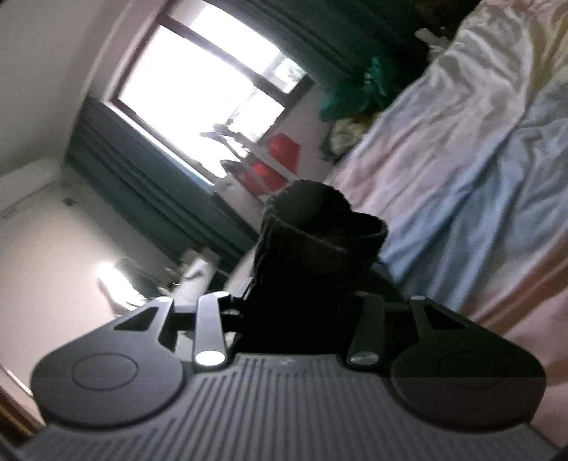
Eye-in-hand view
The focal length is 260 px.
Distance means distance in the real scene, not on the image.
Query: Distance from the spot at column 462, row 95 to the spot at column 405, row 23? No need to be exact. Don't use digits.
Result: one hundred thirty-six centimetres
Query: Distance of the spot at column 214, row 253 from the lens? No need to be exact. Don't use digits.
Result: two hundred seven centimetres
Query: Range to the spot at column 231, row 256? No need to be exact. Don't use digits.
Result: two hundred eleven centimetres
Query: Work out how far the spot at column 405, row 23 is from the camera's viewpoint. No need to be exact. Don't use digits.
Result: one hundred twenty-one centimetres
